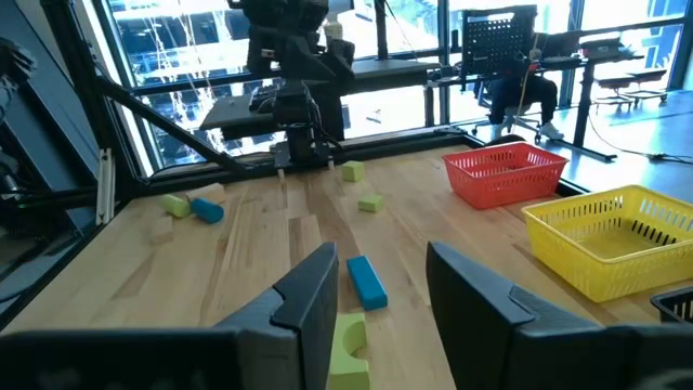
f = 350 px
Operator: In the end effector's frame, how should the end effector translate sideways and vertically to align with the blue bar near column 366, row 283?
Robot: right 0.2 inches, then down 6.1 inches
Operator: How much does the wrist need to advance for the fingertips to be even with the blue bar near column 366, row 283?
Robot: 8.3 inches
